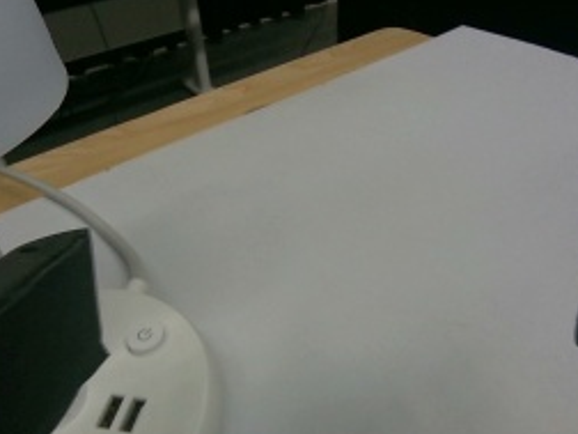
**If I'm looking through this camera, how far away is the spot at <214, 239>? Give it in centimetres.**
approx. 29.0 centimetres

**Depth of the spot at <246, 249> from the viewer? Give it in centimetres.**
approx. 28.3 centimetres

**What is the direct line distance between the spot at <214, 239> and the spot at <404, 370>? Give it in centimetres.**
approx. 13.2 centimetres

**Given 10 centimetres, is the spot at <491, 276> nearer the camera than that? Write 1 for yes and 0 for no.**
0

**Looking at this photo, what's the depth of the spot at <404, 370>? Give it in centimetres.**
approx. 21.5 centimetres

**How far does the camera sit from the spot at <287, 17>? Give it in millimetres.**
approx. 2391 millimetres

